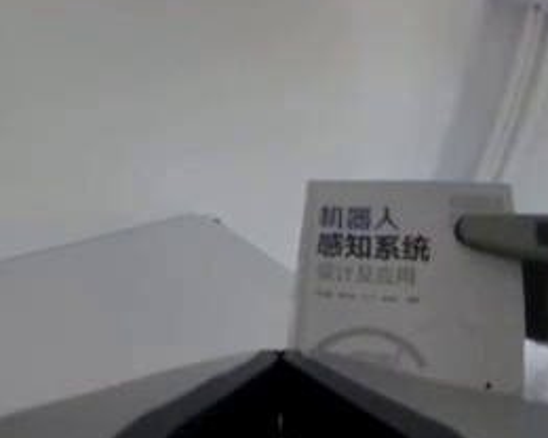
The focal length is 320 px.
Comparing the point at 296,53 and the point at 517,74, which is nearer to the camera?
the point at 296,53

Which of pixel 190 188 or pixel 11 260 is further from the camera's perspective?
pixel 190 188

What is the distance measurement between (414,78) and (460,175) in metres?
1.152

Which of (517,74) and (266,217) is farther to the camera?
(517,74)

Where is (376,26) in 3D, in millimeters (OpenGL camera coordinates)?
(254, 476, -689)

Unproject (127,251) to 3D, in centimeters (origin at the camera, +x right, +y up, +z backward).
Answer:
(-20.2, -4.6, -41.6)

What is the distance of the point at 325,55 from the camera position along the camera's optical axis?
608mm

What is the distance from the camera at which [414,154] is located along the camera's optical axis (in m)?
1.320

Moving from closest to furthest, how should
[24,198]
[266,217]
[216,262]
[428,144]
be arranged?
[24,198] → [216,262] → [266,217] → [428,144]

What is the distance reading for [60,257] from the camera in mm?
365

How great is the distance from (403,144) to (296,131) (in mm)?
690

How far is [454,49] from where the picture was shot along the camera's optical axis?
113.7 centimetres

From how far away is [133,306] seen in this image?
0.346 meters

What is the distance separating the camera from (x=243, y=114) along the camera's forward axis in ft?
1.715

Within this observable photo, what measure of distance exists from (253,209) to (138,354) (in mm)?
414

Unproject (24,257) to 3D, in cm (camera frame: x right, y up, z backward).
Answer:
(-31.7, -5.2, -34.3)

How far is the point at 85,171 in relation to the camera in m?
0.365

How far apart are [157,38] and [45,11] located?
13.8cm

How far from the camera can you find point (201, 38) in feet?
1.305

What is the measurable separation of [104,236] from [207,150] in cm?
20.8

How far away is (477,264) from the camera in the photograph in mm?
224

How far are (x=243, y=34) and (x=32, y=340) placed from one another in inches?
19.13

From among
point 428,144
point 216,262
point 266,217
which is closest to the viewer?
point 216,262
